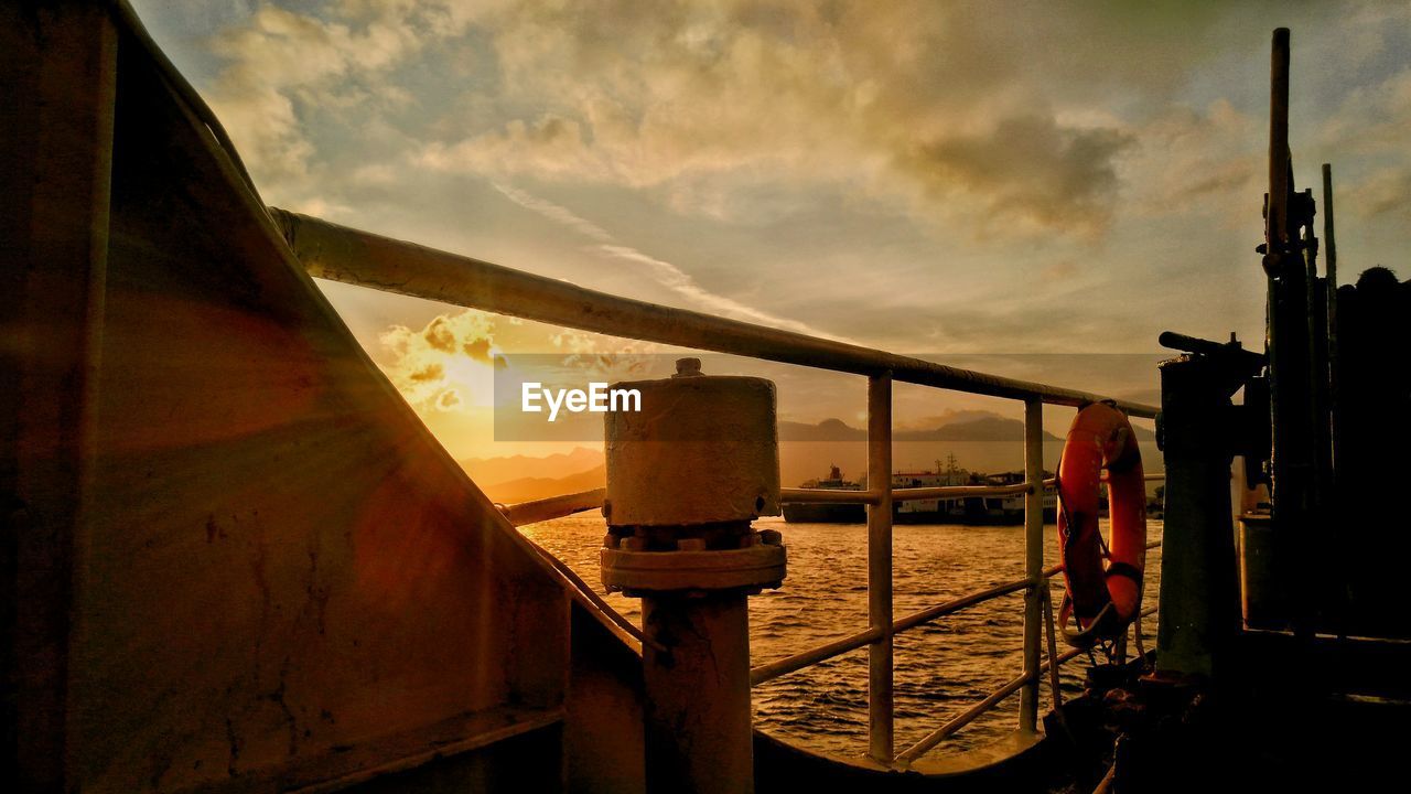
* **the cylindrical metal fitting depth estimate:** 1.19 m.
* **the cylindrical metal fitting width, estimated:** 0.24 m.
* **the railing post at (880, 567) len:** 0.82 m.
* **distance camera to the life ring:** 3.00 m.
* **width of the railing post at (880, 567) in scene:** 0.05 m.
